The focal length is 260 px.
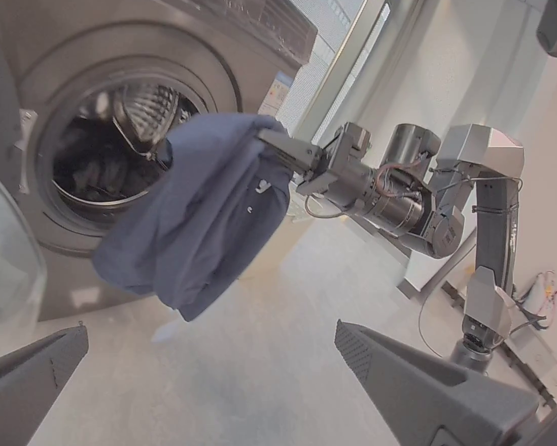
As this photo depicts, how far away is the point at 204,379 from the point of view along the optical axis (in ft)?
2.09

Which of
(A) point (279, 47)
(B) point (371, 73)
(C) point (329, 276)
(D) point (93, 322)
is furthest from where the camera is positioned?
(B) point (371, 73)

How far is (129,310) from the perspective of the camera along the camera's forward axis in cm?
65.0

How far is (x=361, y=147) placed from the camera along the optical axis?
0.28m

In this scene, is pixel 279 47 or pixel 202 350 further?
pixel 202 350

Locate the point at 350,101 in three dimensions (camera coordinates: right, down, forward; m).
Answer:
(0.638, -0.989, 2.113)

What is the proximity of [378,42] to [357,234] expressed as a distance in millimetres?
1644

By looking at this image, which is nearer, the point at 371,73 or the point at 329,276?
the point at 329,276

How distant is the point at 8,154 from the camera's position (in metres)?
0.18

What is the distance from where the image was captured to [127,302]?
25.40 inches

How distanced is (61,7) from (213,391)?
0.83m

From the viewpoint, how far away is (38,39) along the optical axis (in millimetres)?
166

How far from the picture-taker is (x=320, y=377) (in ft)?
2.88

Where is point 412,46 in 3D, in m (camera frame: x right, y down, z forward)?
(1.266, -1.474, 1.995)

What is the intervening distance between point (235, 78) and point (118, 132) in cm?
39.7

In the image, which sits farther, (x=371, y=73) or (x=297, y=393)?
(x=371, y=73)

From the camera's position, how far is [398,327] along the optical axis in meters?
1.48

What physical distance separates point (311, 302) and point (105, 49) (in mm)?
1181

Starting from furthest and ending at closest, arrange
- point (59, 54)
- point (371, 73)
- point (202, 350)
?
point (371, 73) > point (202, 350) > point (59, 54)

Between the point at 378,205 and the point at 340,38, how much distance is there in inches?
84.49

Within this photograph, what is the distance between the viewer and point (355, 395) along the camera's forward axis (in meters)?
0.90

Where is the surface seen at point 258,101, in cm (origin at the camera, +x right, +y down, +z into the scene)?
(-3.2, -24.4, 50.1)

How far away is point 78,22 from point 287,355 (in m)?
1.00
